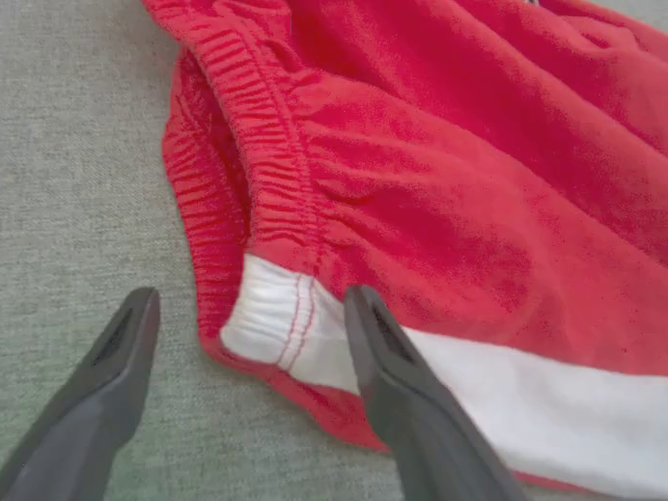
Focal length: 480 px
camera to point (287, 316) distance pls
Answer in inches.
approximately 4.3in
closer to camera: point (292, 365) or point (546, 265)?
point (292, 365)
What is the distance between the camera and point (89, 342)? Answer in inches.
approximately 4.2in
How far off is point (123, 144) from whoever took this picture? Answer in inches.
approximately 5.4in
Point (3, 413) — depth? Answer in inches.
approximately 3.7in
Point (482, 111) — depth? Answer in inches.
approximately 6.1in
